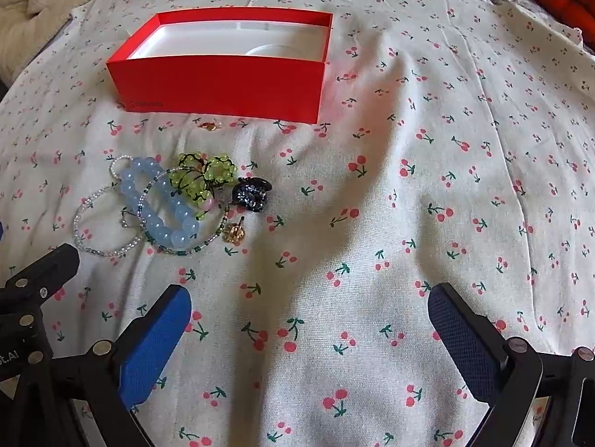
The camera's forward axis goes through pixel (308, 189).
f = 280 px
- where is the dark hair clip relative to the camera? answer as x, y, z in centimeters, using x right, y down, z forward.
= (-3.7, -0.7, 17.5)
